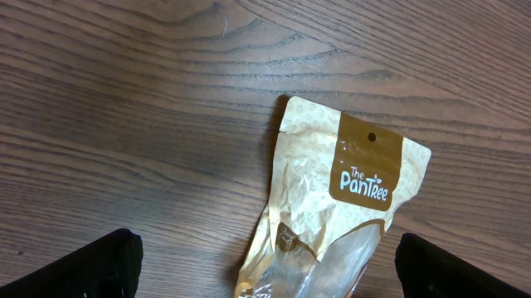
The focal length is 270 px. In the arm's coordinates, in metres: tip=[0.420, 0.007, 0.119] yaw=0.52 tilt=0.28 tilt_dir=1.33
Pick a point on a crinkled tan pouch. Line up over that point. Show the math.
Crinkled tan pouch: at (349, 166)
Where the gripper would land: (233, 152)
Gap right in the picture ≈ 0.083 m
Gap up in the picture ≈ -0.006 m
Picture right, in the arm's axes = (cos(yaw), sin(yaw)) = (cos(0.52), sin(0.52)) = (0.868, 0.497)
Picture up, in the arm's axes = (-sin(yaw), cos(yaw)) = (-0.497, 0.868)
Move = gap right * picture right + gap up * picture up = 0.083 * (0.868, 0.497) + (-0.006) * (-0.497, 0.868) = (0.075, 0.036) m
Target = tip + move = (0.420, 0.007) + (0.075, 0.036) = (0.495, 0.043) m
Length of the move = sqrt(0.075^2 + 0.036^2) = 0.083 m
Lined up before moving (within 0.02 m)? 0.083 >= 0.02, so no
